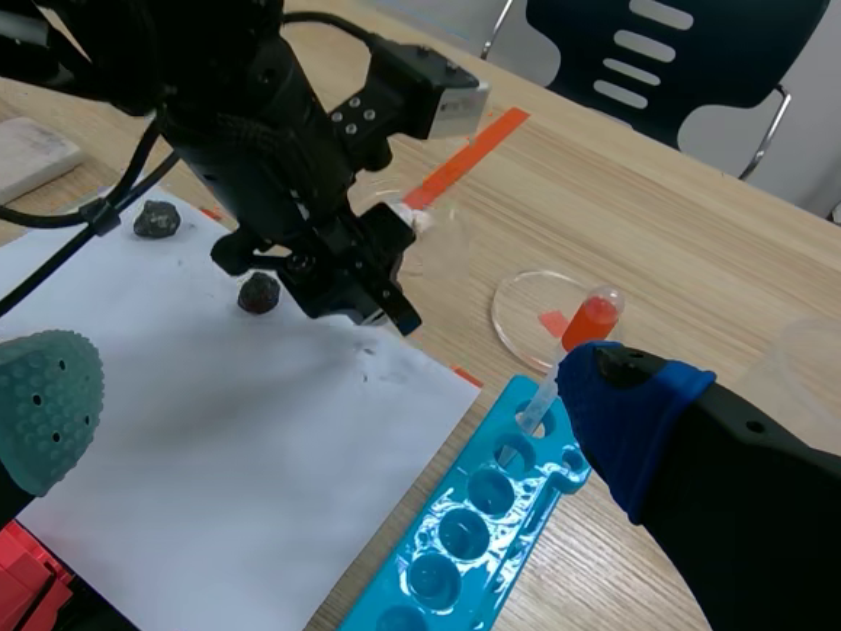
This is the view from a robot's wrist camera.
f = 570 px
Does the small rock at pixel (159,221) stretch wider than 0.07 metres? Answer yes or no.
No.
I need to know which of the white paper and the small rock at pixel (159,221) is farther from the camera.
It's the small rock.
